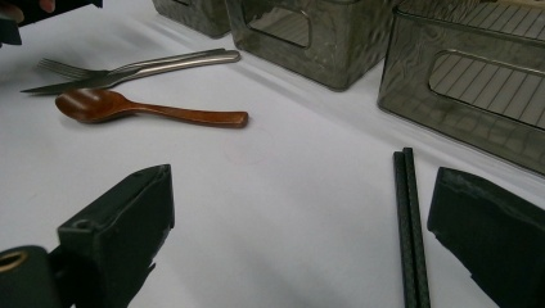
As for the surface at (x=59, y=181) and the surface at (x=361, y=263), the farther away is the surface at (x=59, y=181).
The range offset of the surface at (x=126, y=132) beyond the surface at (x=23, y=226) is 5 cm.
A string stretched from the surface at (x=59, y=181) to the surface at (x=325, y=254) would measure 20 cm.
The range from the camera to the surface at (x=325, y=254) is 15 cm.
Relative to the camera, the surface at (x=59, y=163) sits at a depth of 23 cm.
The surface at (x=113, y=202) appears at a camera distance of 6 cm.
